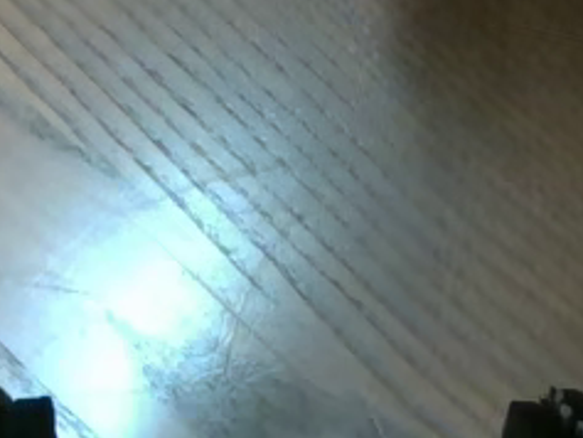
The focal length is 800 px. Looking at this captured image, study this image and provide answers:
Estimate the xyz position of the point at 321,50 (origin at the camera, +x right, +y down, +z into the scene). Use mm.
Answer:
(8, -45, 209)

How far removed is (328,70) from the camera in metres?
0.210

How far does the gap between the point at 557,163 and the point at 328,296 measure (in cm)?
7.1

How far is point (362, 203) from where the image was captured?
0.715 ft

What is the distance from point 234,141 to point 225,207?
0.062ft

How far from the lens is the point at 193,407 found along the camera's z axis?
23.9 centimetres

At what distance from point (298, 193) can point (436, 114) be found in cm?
4.3

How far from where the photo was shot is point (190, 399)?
0.784 feet

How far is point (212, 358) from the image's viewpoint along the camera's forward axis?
0.235m

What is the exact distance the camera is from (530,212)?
213mm

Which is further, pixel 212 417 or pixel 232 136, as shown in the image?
pixel 212 417

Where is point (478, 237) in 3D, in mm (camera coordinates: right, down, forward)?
(50, 5, 217)

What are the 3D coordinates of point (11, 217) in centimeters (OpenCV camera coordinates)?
(-8.1, -0.1, 23.1)

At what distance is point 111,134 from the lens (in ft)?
0.725

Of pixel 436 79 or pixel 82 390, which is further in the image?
pixel 82 390

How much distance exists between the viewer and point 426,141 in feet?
0.694

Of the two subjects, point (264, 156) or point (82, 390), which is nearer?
point (264, 156)

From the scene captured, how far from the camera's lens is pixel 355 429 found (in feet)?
0.771

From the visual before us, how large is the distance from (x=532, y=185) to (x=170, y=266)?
10.2 centimetres

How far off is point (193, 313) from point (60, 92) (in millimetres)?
73
